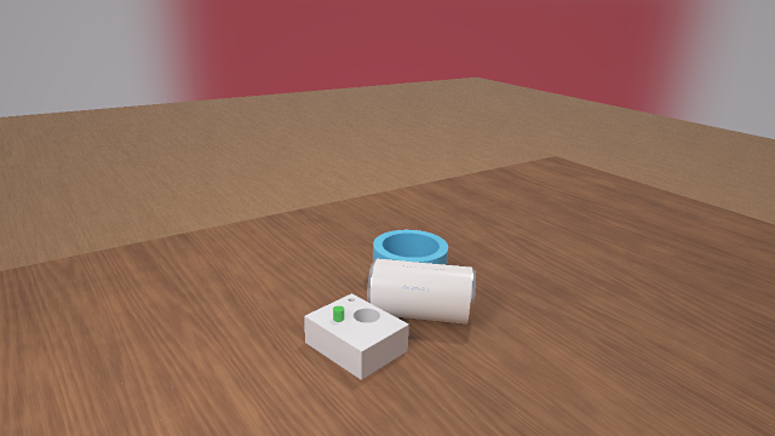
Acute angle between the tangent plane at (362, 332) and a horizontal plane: 0°
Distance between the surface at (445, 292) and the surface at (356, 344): 0.126 meters
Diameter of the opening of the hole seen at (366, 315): 0.029 meters
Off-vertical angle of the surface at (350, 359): 0°
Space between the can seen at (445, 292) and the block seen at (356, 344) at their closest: 0.005 meters
